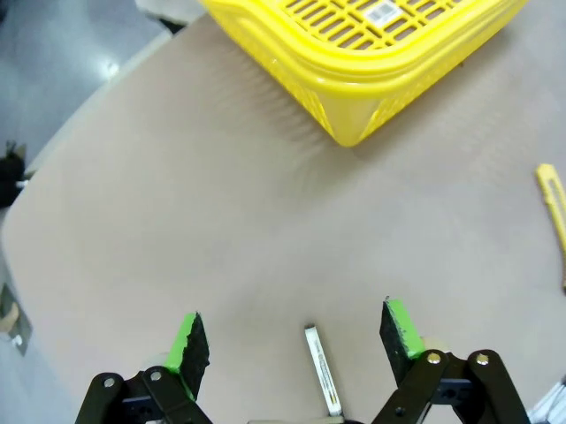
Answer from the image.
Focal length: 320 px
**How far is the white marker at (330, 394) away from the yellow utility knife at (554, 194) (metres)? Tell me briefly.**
Estimated: 0.29 m.

